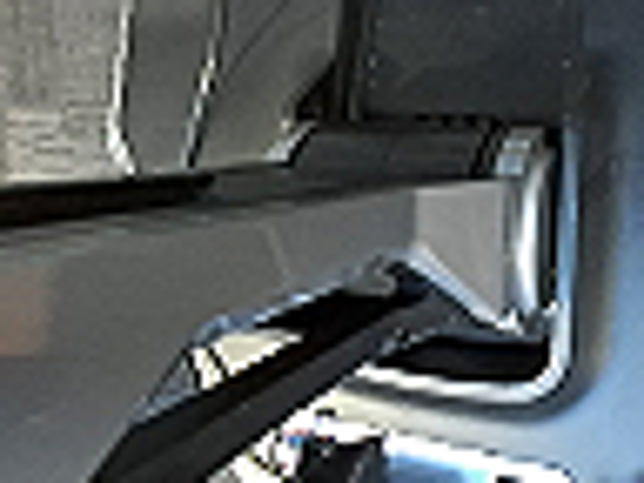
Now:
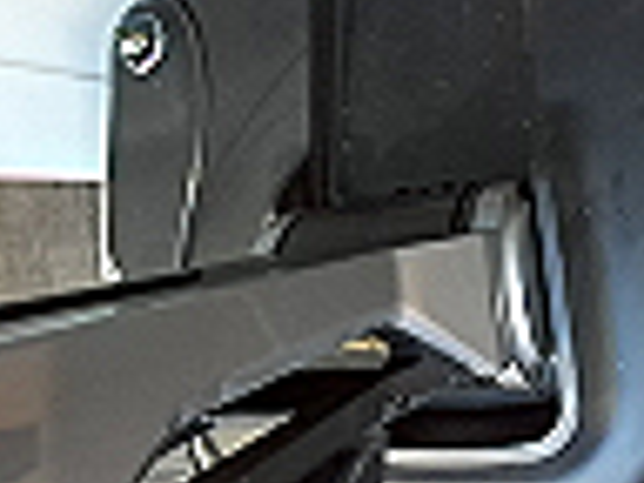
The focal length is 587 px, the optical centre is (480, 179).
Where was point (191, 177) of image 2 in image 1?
[203, 73]
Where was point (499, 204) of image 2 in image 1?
[525, 150]
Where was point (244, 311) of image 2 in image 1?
[265, 245]
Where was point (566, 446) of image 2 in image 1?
[551, 392]
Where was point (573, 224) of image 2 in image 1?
[593, 183]
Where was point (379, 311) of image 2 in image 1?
[392, 250]
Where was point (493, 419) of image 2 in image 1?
[487, 353]
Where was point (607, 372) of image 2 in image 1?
[601, 328]
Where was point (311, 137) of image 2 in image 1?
[338, 45]
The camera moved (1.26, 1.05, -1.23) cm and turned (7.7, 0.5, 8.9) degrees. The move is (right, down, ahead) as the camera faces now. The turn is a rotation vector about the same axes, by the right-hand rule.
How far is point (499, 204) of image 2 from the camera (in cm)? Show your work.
Match in image 1: (525, 150)
Lens distortion: small
Without the rotation = (525, 150) rotated by (-7.7, -0.5, -8.9) degrees = (521, 222)
Shift in x = 521 − 499 = 22 px
Pixels from centre = 521 − 480 = 41 px
Depth = (focal length × move right − pixels from centre × move ahead) ÷ shift = (587 × 1.26 − 41 × (-1.23)) ÷ 22 = (739.62 − (-50.43)) ÷ 22 = 790.05 ÷ 22 = 35.9 cm
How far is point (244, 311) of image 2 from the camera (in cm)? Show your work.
Match in image 1: (265, 245)
Lens distortion: small
Without the rotation = (265, 245) rotated by (-7.7, -0.5, -8.9) degrees = (272, 361)
Shift in y = 361 − 311 = 50 px
Pixels from centre = 361 − 179 = 182 px
Depth = (focal length × move down − pixels from centre × move ahead) ÷ shift = (587 × 1.05 − 182 × (-1.23)) ÷ 50 = (616.35 − (-223.86)) ÷ 50 = 840.21 ÷ 50 = 16.8 cm
